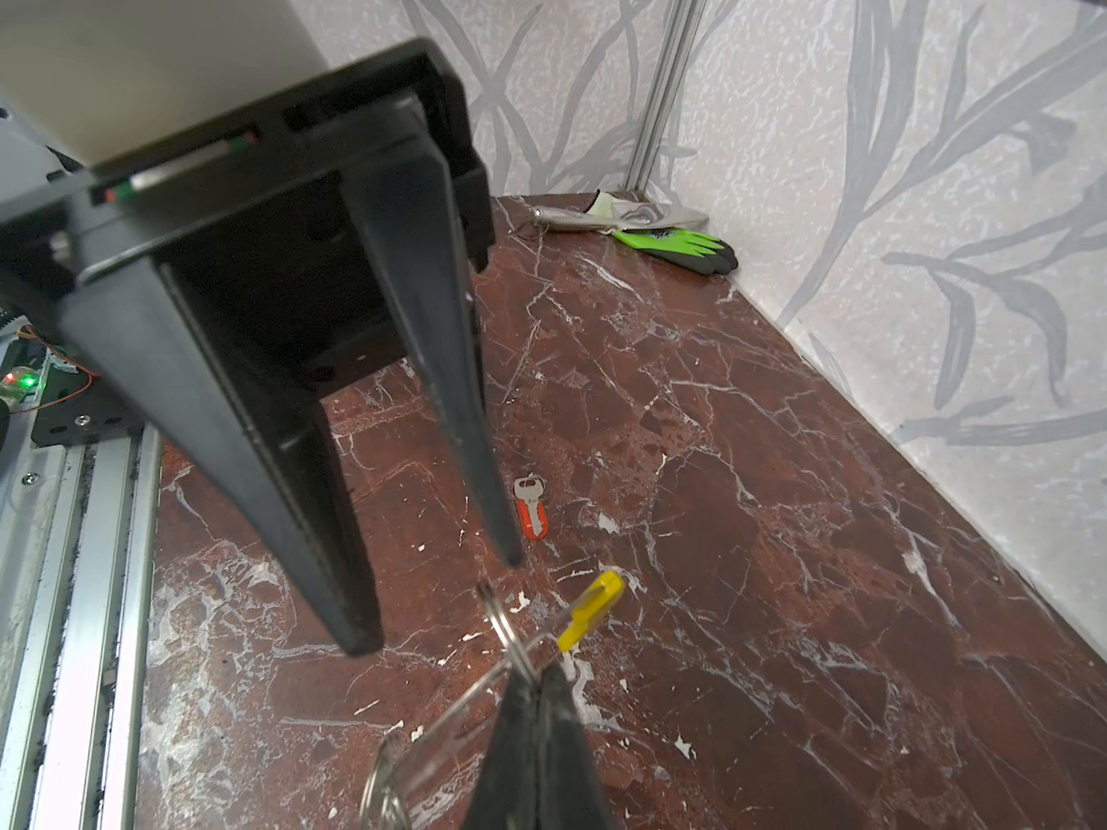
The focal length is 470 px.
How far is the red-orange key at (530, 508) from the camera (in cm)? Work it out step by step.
True span ≈ 5.4 cm
Edge pixels: (527, 477), (533, 539)
Span in pixels = √((533 - 527)² + (539 - 477)²) = 62 px
Depth = focal length · true span / span in pixels = 470 · 5.4 / 62 = 40.9 cm
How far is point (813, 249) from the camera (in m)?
0.62
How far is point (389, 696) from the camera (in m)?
0.30
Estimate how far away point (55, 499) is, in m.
0.34
